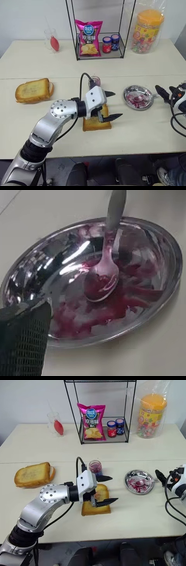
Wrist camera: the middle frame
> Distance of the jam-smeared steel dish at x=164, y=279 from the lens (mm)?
Roughly 268 millimetres.
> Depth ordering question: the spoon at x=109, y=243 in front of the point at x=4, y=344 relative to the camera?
Nope.
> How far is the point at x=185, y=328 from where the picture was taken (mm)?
Roughly 247 millimetres.
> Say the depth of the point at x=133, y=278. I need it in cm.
Roughly 29.0 centimetres.
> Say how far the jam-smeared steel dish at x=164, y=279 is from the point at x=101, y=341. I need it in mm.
Roughly 69 millimetres.
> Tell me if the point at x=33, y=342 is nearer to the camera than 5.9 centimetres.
Nope.
